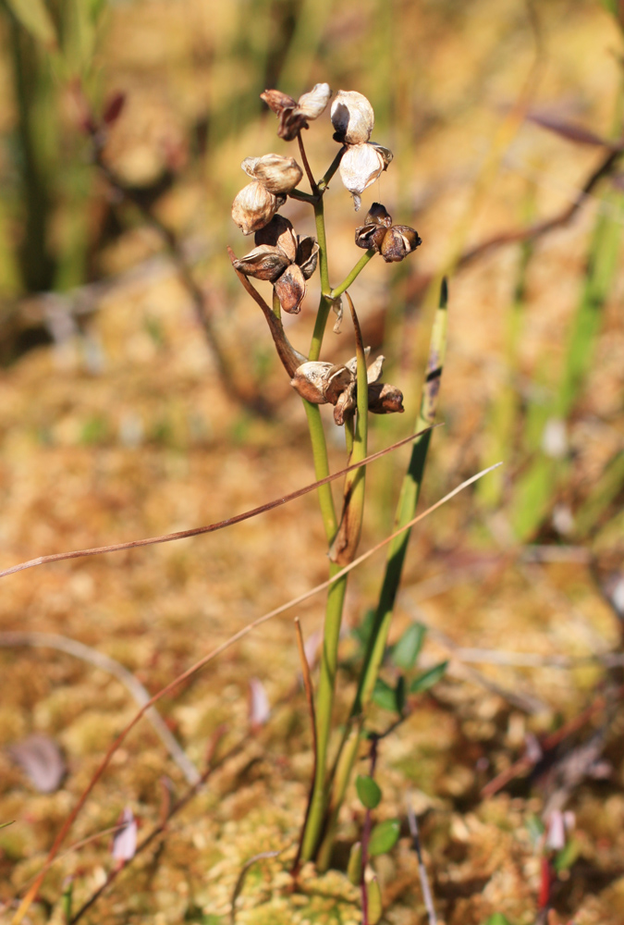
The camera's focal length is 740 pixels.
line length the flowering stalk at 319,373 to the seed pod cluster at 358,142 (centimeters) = 3.2
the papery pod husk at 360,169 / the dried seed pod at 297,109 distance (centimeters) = 1.1
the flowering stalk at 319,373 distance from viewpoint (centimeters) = 10.7
